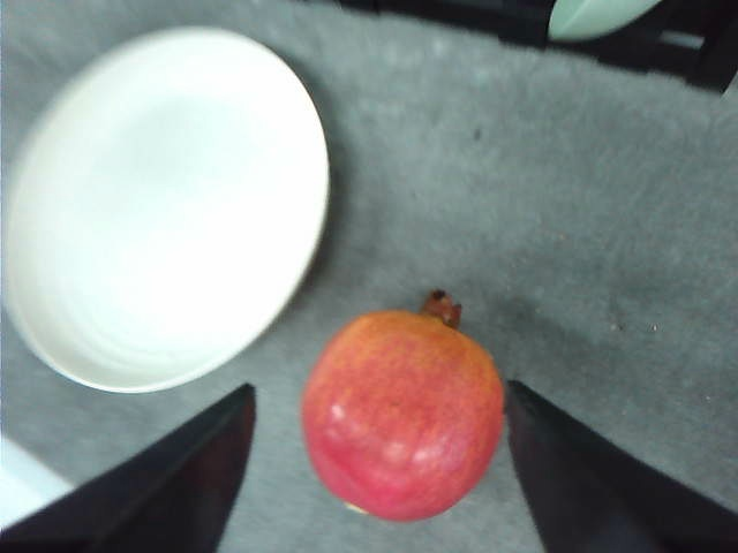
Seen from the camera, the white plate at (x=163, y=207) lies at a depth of 299 millimeters.
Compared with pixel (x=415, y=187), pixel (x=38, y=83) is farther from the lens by 91 millimeters.
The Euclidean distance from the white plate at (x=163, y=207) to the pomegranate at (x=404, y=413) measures 203 millimeters.
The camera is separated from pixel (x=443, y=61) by 269 millimeters.
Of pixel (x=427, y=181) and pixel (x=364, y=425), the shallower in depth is pixel (x=364, y=425).
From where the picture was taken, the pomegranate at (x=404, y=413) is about 168 millimeters away.
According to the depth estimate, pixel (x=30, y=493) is 285 millimeters from the camera.
